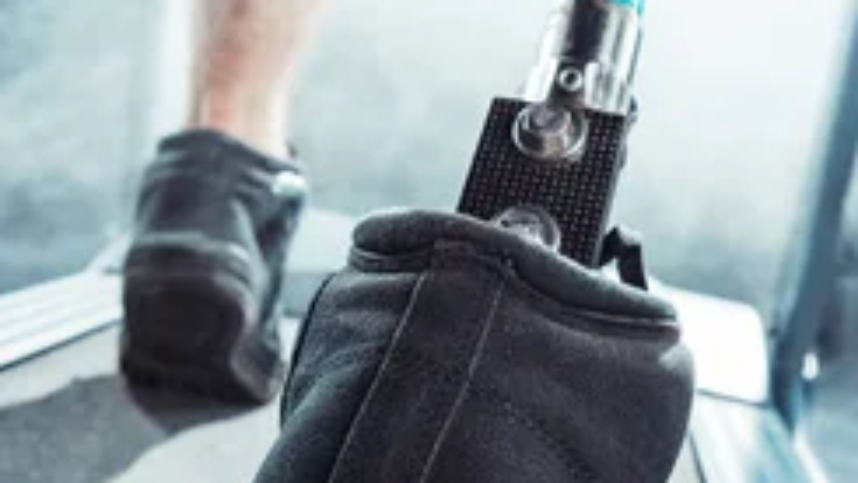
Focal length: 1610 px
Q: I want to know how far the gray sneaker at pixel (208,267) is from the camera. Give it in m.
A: 0.795 m from the camera.
